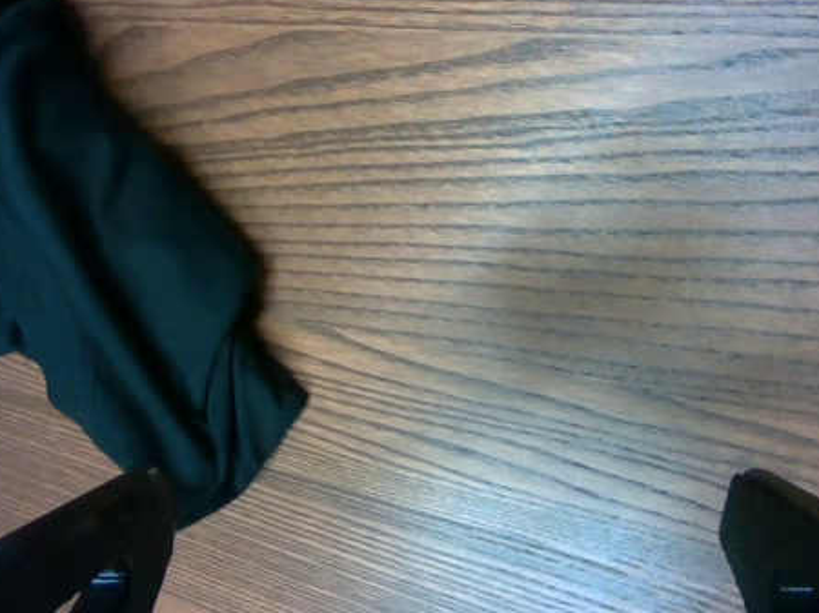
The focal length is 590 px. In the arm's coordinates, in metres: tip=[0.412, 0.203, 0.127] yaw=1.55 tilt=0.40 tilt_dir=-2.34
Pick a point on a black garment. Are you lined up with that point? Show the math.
Black garment: at (30, 195)
Where the gripper would land: (555, 321)
Offset right in the image ≈ -0.199 m
Offset up in the image ≈ 0.047 m
Image right, in the arm's axes = (cos(yaw), sin(yaw)) = (cos(1.55), sin(1.55)) = (0.021, 1.000)
Image up, in the arm's axes = (-sin(yaw), cos(yaw)) = (-1.000, 0.021)
Move = offset right × image right + offset up × image up = -0.199 × (0.021, 1.000) + 0.047 × (-1.000, 0.021) = (-0.051, -0.198) m
Goal = tip + move = (0.412, 0.203) + (-0.051, -0.198) = (0.361, 0.005) m
Distance to move = √((-0.051)² + (-0.198)²) = 0.204 m
Lined up (within 0.02 m)? 0.204 ≥ 0.02, so no
